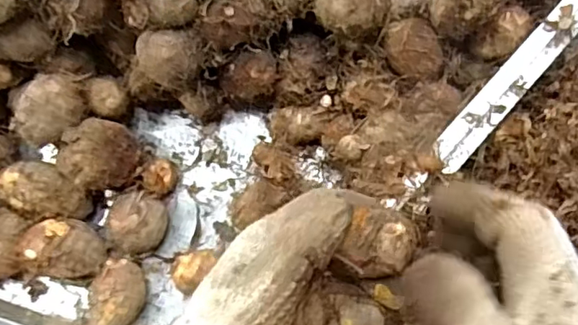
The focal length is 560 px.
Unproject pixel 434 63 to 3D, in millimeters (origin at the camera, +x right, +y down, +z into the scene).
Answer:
(109, -74, 398)

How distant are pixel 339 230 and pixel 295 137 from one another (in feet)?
0.621

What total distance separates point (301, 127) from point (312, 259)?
193 millimetres

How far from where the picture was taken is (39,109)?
42.2 centimetres

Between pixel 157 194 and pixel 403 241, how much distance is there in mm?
258

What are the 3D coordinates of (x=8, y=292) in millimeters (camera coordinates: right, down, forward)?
(-213, 98, 477)

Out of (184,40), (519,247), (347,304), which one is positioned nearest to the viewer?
(519,247)

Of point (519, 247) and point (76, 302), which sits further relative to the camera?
point (76, 302)

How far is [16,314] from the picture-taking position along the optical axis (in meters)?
0.467

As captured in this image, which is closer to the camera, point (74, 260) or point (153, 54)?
point (153, 54)

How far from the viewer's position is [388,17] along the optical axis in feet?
1.302

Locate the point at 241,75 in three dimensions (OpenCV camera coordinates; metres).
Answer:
(-0.034, -0.067, 0.426)

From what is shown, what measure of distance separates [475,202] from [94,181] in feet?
0.962

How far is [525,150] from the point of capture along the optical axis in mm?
393

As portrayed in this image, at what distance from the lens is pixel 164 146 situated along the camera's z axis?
0.481 m

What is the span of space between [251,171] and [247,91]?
6.9 centimetres

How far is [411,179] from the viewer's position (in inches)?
14.81

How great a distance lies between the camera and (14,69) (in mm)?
454

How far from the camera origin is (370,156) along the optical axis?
0.389m

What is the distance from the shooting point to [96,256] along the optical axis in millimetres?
452

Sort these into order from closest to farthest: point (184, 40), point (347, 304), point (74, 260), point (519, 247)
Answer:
point (519, 247)
point (347, 304)
point (184, 40)
point (74, 260)

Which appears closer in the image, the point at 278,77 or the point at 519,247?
the point at 519,247

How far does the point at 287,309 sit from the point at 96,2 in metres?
0.278
